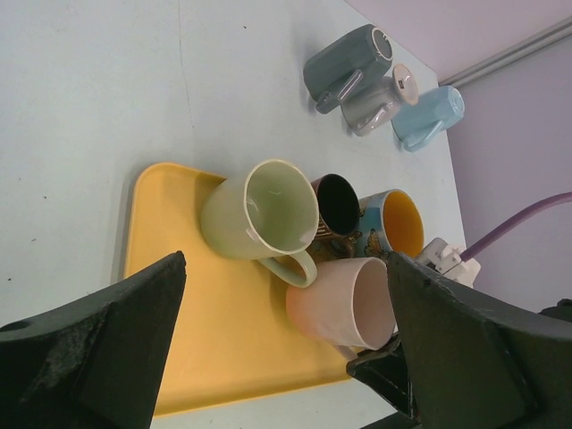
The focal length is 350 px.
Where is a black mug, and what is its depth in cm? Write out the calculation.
Pixel: (358, 58)
Edge pixels: (309, 92), (387, 39)
Size in pixels = √((387 − 309)² + (92 − 39)²) = 94 px
Actual size ≈ 12.5 cm
Depth = focal length × actual size / size in pixels = 350 × 12.5 / 94 = 46.5 cm
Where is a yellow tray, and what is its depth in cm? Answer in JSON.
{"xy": [237, 349], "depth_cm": 34.8}
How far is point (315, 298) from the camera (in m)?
0.340
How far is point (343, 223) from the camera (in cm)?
38.6
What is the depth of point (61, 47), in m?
0.299
